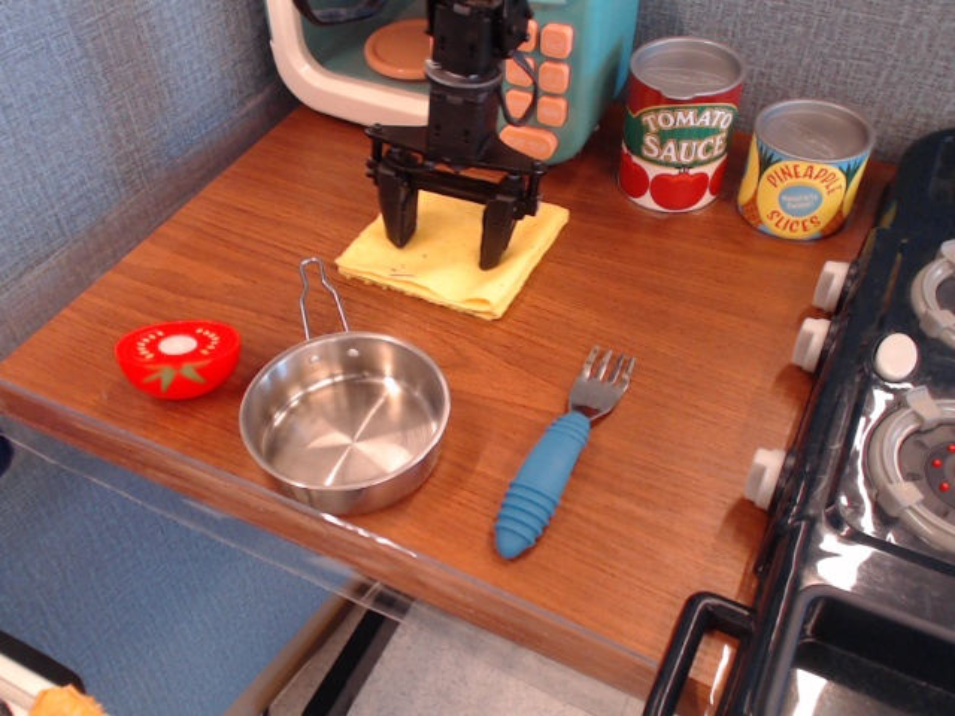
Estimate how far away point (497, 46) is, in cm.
46.2
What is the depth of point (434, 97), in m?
0.477
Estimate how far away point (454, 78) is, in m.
0.461
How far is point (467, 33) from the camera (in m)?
0.451
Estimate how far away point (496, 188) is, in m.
0.507
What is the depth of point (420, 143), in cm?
49.9
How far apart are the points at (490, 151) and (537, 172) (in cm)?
3.1
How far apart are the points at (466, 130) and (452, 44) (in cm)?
4.5
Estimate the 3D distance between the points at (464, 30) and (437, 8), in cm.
1.7
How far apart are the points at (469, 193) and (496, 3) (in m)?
0.103
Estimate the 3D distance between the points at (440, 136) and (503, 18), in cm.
7.3
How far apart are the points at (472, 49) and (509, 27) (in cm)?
2.2
